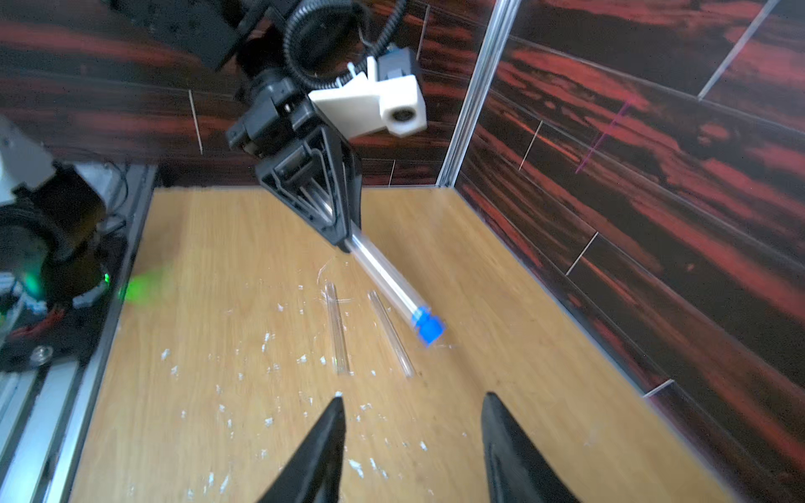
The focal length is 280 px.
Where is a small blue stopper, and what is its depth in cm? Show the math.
Pixel: (429, 325)
Endpoints: (416, 312), (437, 338)
Span in the image = sqrt((437 - 416)^2 + (338 - 312)^2) = 33 px
Actual span ≈ 2.1 cm
Depth = focal length * actual span / span in the image = 280 * 2.1 / 33 = 17.8 cm
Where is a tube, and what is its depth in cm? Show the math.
Pixel: (398, 290)
Endpoints: (351, 234), (437, 338)
Span in the image = sqrt((437 - 351)^2 + (338 - 234)^2) = 135 px
Actual span ≈ 9.1 cm
Depth = focal length * actual span / span in the image = 280 * 9.1 / 135 = 18.9 cm
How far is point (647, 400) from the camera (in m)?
0.464
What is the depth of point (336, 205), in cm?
20.8
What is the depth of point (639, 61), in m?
0.447
